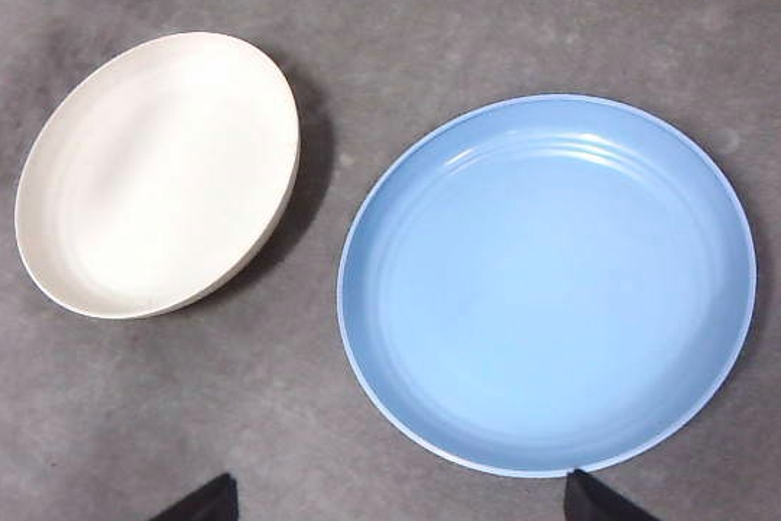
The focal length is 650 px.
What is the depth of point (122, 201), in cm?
43.4
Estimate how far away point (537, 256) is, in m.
0.343
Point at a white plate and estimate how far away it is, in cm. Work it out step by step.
Position in the image: (159, 171)
Edge pixels: (44, 293), (274, 62)
Size in pixels = √((274 - 44)² + (293 - 62)²) = 326 px
Real size ≈ 19.7 cm
Depth = focal length · real size / size in pixels = 650 · 19.7 / 326 = 39.3 cm
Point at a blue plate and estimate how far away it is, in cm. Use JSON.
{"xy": [547, 280], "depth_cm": 33.8}
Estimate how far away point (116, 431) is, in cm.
38.8
